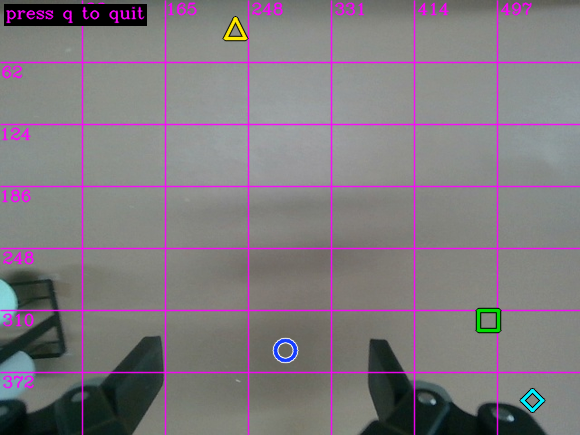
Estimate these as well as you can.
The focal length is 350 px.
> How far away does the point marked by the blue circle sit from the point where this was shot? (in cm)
Roughly 60.0 centimeters from the viewpoint.
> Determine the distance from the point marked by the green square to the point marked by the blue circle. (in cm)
Best guess: 35.7 centimeters.
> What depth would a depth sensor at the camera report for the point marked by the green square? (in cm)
About 60.9 centimeters.
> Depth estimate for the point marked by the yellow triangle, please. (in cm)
About 52.0 centimeters from the camera.
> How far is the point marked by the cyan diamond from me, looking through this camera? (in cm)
63.4 centimeters or so.
